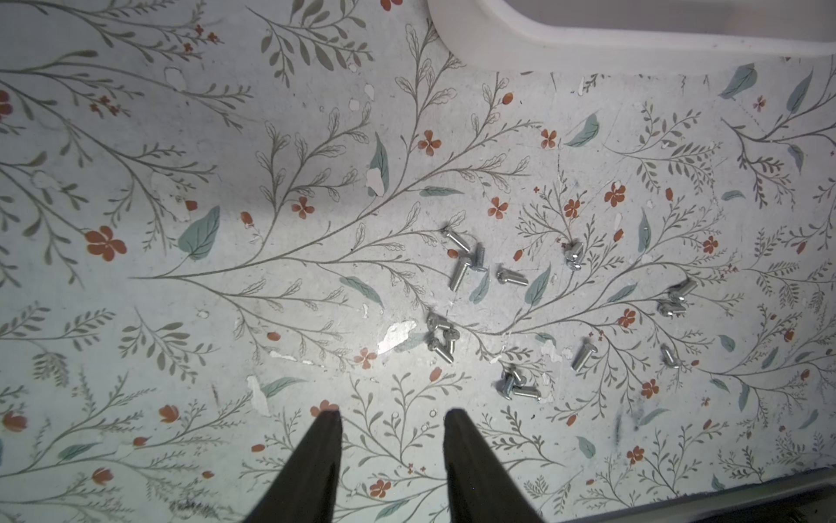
the pin-like screw at [466, 264] left/right of gripper:
Right.
forward fingertip travel left to the pin-like screw at [466, 264]:
11 cm.
